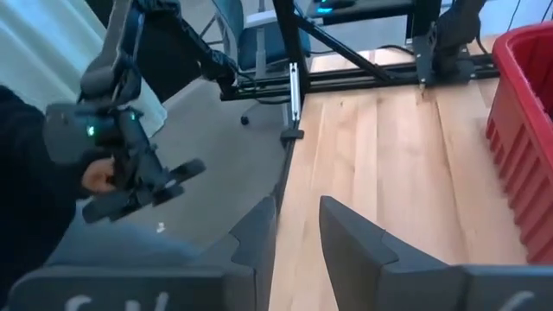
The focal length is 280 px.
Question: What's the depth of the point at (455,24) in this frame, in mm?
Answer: 581

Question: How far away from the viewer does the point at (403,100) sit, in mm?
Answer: 700

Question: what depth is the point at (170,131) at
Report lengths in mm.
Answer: 2389

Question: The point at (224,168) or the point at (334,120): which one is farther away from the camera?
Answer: point at (224,168)

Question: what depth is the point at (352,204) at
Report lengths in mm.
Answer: 566

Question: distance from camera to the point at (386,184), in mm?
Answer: 572

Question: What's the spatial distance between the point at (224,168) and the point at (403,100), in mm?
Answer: 1424

